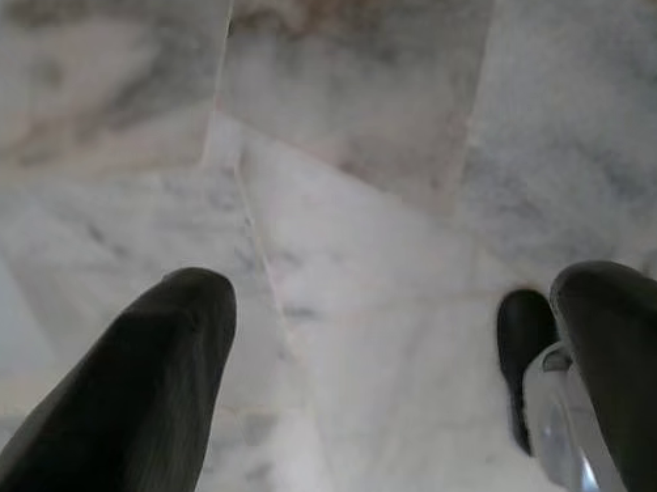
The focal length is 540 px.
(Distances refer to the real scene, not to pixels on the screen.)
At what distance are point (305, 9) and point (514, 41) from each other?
23.7 cm

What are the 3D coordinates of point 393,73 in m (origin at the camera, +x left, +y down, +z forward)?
(-0.073, -0.194, 0.603)

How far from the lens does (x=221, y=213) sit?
2.108 feet

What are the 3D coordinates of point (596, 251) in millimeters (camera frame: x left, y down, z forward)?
(-302, 6, 586)

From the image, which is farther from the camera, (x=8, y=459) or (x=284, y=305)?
(x=284, y=305)

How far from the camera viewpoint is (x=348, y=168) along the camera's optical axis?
0.62 metres

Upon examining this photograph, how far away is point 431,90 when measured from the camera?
59.8 cm

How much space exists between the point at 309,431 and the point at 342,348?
11.1 cm

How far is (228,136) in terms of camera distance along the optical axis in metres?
0.64

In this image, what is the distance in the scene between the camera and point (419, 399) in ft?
2.06

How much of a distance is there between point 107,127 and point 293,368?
361 millimetres

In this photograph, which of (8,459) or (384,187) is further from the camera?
(384,187)

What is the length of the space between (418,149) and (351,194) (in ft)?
0.30

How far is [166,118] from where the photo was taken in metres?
0.64

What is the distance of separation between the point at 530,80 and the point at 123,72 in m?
0.47

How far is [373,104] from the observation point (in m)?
0.61

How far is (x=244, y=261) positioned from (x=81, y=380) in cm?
57.9

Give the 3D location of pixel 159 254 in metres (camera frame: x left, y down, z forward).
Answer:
(0.202, 0.010, 0.657)

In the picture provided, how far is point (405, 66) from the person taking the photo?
0.60 m

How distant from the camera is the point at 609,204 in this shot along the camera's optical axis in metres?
0.58
